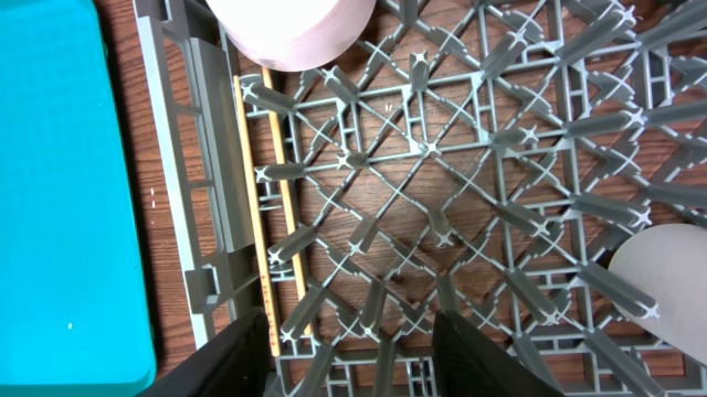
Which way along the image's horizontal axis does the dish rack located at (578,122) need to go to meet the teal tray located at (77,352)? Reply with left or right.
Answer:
left
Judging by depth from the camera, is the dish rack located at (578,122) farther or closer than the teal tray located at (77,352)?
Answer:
closer
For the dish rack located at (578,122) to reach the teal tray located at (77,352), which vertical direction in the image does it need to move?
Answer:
down
